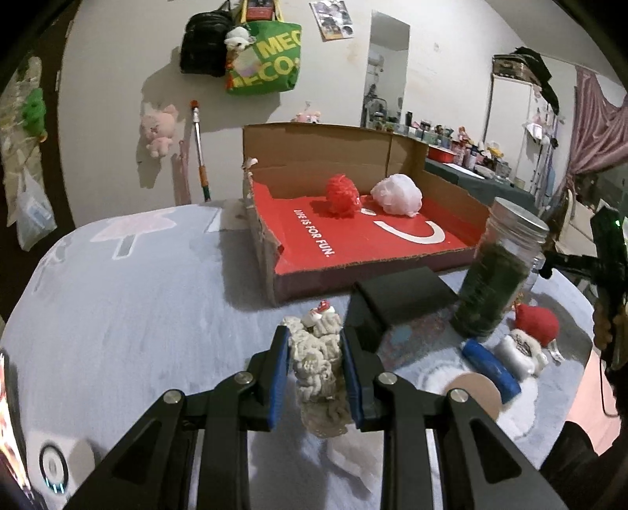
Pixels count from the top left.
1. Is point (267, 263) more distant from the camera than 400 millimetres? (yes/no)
No.
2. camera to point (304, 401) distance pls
About 100 millimetres.
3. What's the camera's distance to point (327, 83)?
990 millimetres or so.
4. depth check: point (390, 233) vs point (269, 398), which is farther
Point (390, 233), by depth.
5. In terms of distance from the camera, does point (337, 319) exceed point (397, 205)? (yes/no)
No.
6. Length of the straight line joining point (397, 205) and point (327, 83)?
I'd say 1077 millimetres.
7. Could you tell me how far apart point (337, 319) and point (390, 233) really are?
approx 247 millimetres
